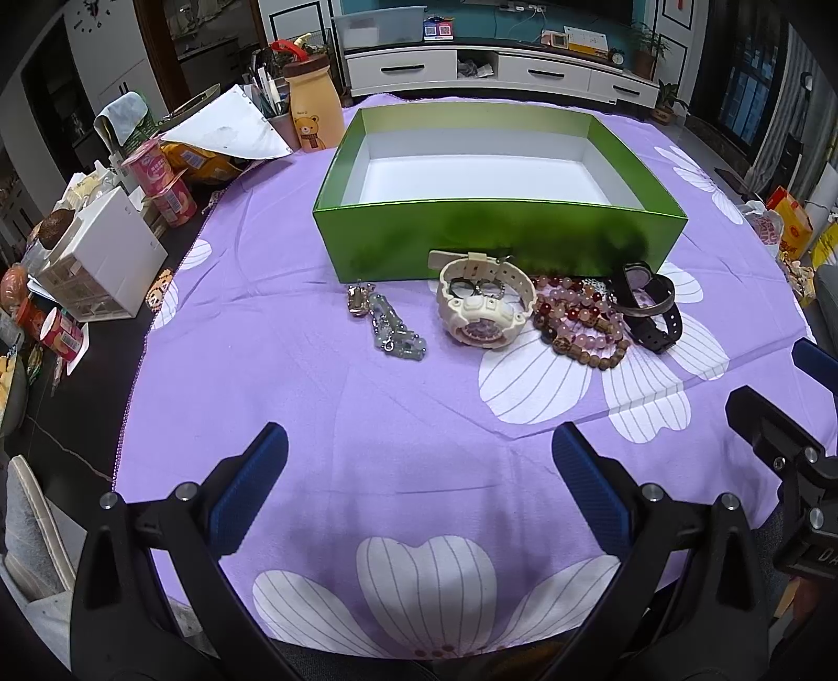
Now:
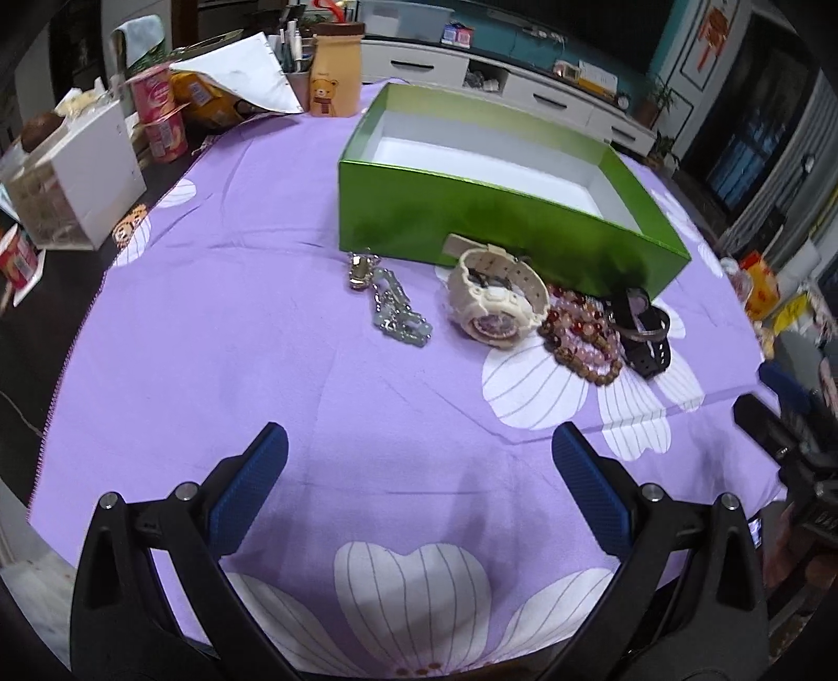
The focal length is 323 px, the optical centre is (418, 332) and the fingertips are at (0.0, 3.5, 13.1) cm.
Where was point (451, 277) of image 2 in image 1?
[438, 291]
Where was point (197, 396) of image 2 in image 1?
[236, 428]
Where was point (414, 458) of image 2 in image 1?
[420, 461]
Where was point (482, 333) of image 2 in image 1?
[473, 339]
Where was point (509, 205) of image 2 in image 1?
[487, 211]
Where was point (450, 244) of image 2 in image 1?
[433, 260]
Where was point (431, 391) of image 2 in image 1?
[431, 399]
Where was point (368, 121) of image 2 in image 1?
[342, 158]
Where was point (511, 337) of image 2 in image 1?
[500, 339]
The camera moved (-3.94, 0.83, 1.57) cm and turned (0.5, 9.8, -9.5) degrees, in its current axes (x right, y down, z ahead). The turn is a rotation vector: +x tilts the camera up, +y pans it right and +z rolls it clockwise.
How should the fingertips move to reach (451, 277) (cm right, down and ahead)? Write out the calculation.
Match in image 1: (438, 291)
Lens distortion: small
Corrected for the turn = (438, 291) rotated by (-0.5, -9.8, 9.5) degrees = (389, 293)
Parallax in x = 389 - 451 = -62 px
Pixels from centre = 389 - 418 = -29 px
Depth = (focal length * move right - pixels from centre * move ahead) / parallax = (323 * (-3.94) - (-29) * 1.57) / (-62) = (-1272.62 - (-45.53)) / (-62) = -1227.09 / (-62) = 19.8 cm
Right of the camera = (x - centre x) * depth / focal length = (451 - 418) * 19.8 / 323 = 2.0 cm
Down from the camera = (y - centre y) * depth / focal length = (277 - 332) * 19.8 / 323 = -3.4 cm
Offset = (right, down, depth) - fingertips = (2.0, -3.4, 19.8) - (0.0, 3.5, 13.1) = (2.0, -6.9, 6.7) cm
Between the fingers? no
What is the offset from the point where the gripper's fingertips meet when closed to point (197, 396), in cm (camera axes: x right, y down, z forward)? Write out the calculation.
Match in image 1: (236, 428)
Lens distortion: large, but it mostly cancels out here
Corrected for the turn = (236, 428) rotated by (-0.5, -9.8, 9.5) degrees = (138, 403)
Parallax in x = 138 - 197 = -59 px
Pixels from centre = 138 - 418 = -280 px
Depth = (focal length * move right - pixels from centre * move ahead) / parallax = (323 * (-3.94) - (-280) * 1.57) / (-59) = (-1272.62 - (-439.6)) / (-59) = -833.02 / (-59) = 14.1 cm
Right of the camera ~ -11.9 cm
Down from the camera ~ 3.5 cm
Offset = (right, down, depth) - fingertips = (-11.9, 3.5, 14.1) - (0.0, 3.5, 13.1) = (-11.9, 0.0, 1.0) cm
Between the fingers? no
